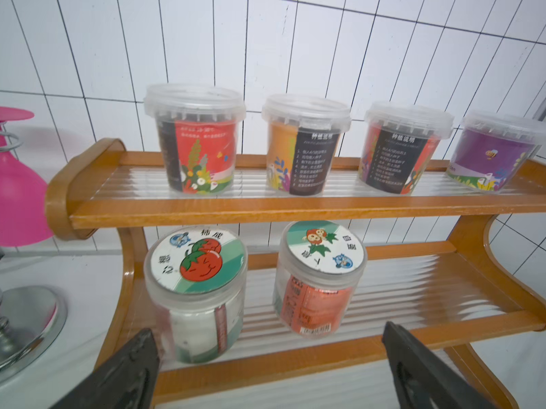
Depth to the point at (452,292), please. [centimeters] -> roughly 30.6 cm
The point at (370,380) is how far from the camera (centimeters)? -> roughly 34.5 cm
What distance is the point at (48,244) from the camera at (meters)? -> roughly 0.476 m
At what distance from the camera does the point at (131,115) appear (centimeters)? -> roughly 40.2 cm
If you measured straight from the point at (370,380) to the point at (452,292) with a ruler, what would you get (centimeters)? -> roughly 16.8 cm
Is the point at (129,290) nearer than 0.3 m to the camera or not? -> yes
